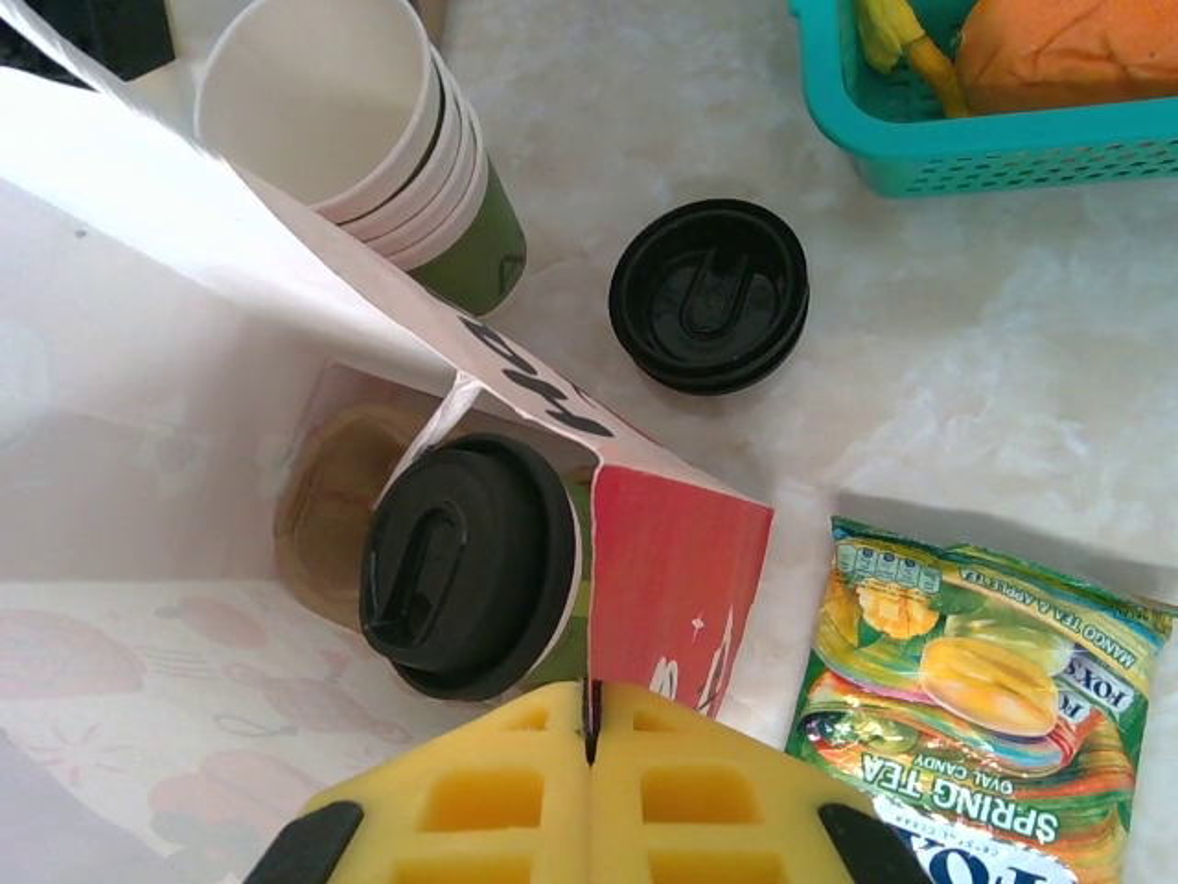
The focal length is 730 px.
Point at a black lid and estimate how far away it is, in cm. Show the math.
Pixel: (709, 290)
Edge pixels: (610, 296), (807, 296)
Size in pixels = 807 − 610 = 197 px
Physical size ≈ 8.9 cm
Distance = focal length × physical size / size in pixels = 730 × 8.9 / 197 = 33.0 cm
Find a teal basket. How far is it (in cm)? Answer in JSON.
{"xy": [910, 151], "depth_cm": 24.6}
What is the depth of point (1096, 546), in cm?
30.8
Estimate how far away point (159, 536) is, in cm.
26.4
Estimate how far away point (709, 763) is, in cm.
7.0
